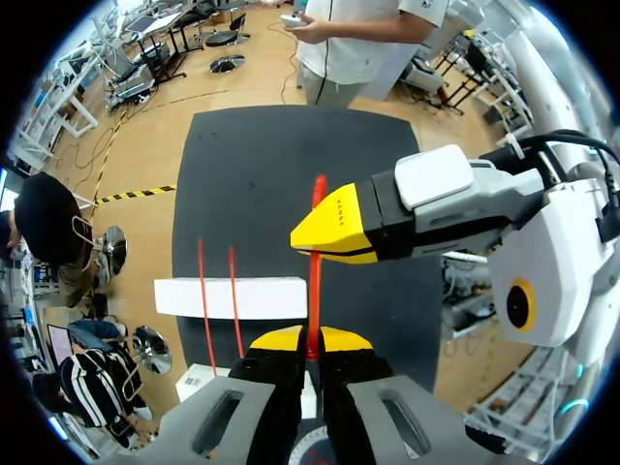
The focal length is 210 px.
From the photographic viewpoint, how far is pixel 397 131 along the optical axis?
538 millimetres

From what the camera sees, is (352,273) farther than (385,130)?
No

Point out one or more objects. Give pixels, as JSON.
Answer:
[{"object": "tape", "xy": [314, 290]}]

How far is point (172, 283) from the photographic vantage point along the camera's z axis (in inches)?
11.36

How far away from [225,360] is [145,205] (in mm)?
1331

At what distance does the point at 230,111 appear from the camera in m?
0.46

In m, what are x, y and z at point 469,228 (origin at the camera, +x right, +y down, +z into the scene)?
(0.080, -0.006, 0.084)

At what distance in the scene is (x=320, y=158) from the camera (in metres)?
0.48

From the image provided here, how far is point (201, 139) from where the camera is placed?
0.44 m

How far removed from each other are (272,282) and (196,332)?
25.6cm

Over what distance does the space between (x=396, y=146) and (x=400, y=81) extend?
6.506 ft

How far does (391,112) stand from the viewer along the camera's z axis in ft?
5.02

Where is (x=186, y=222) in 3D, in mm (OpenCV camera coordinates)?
(-296, -40, 408)

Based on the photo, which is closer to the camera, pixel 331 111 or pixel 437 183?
pixel 437 183

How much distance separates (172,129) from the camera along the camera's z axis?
1.18 meters

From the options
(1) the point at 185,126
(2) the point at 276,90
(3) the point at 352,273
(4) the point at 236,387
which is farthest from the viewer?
(2) the point at 276,90

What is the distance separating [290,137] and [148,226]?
1.25 meters

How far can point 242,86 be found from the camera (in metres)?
1.32
